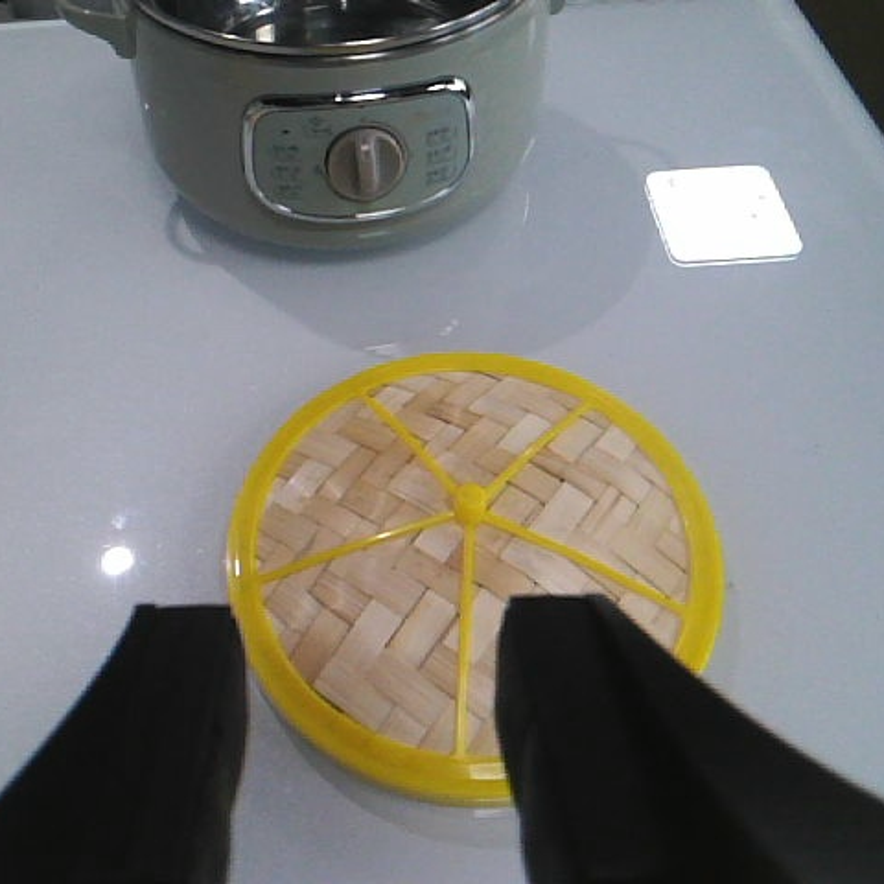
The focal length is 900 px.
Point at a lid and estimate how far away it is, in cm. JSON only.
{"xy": [444, 487], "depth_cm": 40.6}
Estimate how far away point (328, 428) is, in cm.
44.8
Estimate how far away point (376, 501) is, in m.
0.408
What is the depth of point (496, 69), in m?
0.470
